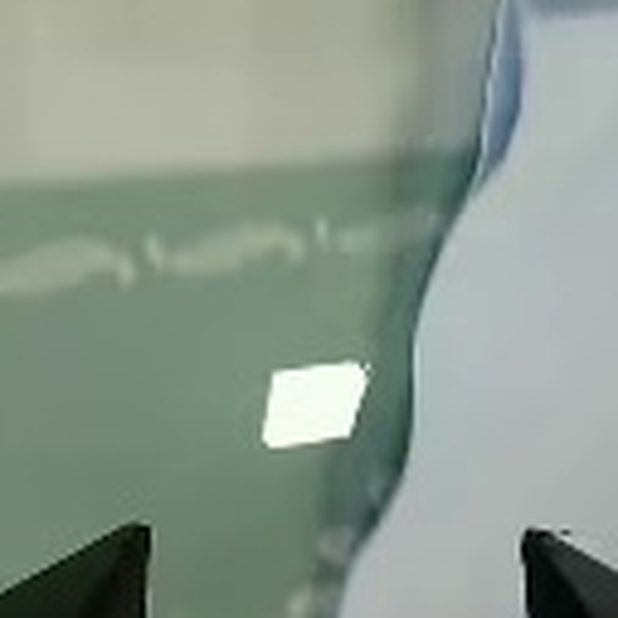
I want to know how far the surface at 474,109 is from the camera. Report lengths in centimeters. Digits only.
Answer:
25.2
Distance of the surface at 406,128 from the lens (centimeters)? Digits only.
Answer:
24.6
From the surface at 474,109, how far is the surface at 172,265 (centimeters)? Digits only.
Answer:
7.3
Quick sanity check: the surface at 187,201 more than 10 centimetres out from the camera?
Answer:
yes
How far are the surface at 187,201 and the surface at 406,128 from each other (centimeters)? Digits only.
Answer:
4.9
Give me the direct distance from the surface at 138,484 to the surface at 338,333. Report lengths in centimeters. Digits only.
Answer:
5.6
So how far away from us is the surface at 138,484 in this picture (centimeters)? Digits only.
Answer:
25.9
